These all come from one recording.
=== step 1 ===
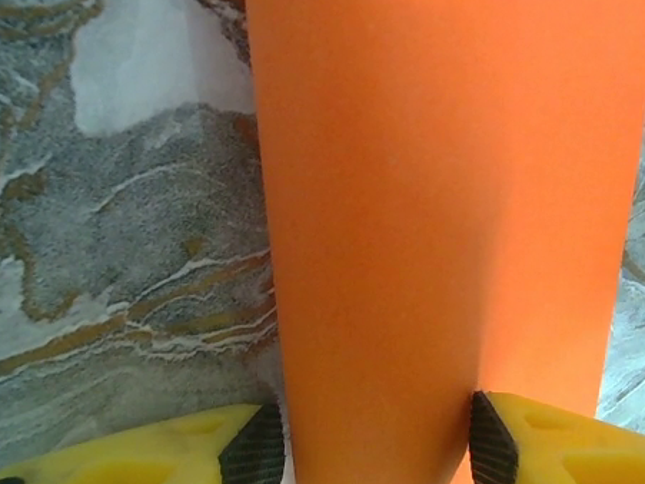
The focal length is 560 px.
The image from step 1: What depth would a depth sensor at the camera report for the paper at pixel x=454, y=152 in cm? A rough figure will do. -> 7 cm
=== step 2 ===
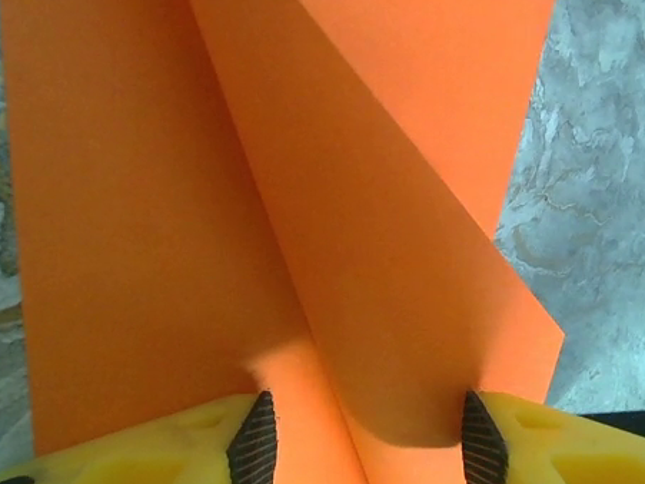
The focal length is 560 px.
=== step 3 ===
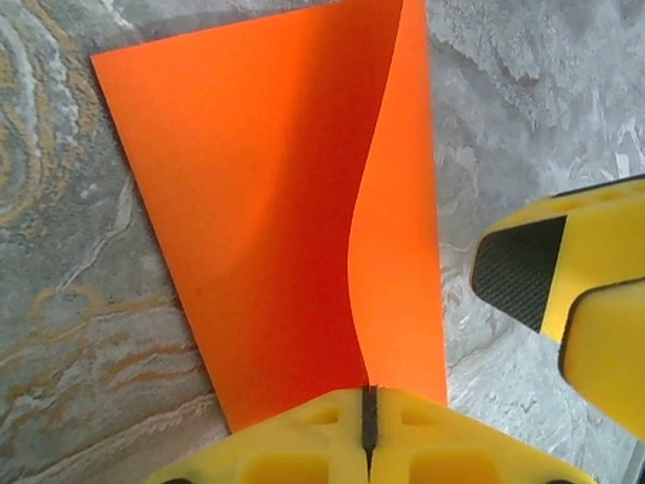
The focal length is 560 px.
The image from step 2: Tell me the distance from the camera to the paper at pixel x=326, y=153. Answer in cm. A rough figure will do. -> 8 cm
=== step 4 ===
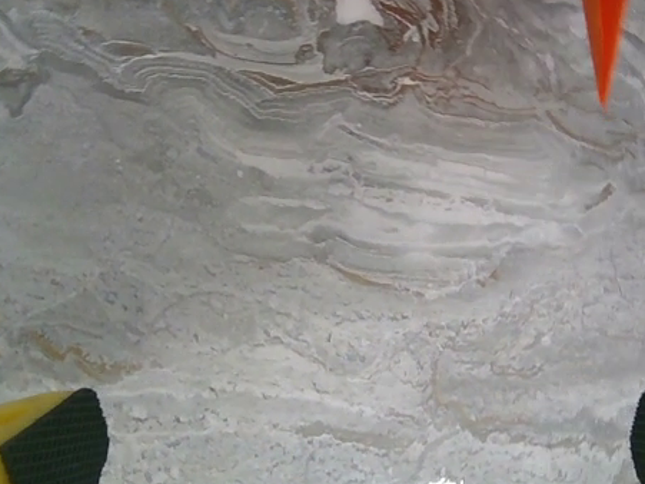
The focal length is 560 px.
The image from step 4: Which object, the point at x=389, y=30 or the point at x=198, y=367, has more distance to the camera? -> the point at x=389, y=30
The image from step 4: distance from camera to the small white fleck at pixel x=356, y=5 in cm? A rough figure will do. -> 23 cm
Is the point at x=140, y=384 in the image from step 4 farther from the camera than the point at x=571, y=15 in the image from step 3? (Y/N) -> N
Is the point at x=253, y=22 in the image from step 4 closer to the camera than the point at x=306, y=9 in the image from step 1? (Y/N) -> N
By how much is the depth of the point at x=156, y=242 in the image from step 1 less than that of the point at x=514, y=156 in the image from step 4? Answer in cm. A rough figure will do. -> 18 cm
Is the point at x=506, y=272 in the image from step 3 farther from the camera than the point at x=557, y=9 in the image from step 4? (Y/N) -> N
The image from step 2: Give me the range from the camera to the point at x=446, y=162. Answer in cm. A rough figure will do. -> 11 cm
